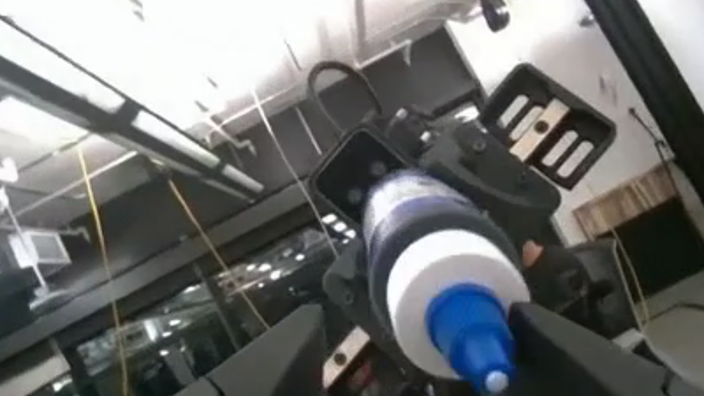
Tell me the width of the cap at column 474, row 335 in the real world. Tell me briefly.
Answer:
The physical width of the cap at column 474, row 335 comes out to 1.2 cm.
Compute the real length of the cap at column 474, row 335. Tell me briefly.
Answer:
Measured along its longest side, the cap at column 474, row 335 is about 2.0 cm.
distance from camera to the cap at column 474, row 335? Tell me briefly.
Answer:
Along the camera's viewing axis, the cap at column 474, row 335 is 9.5 cm out.
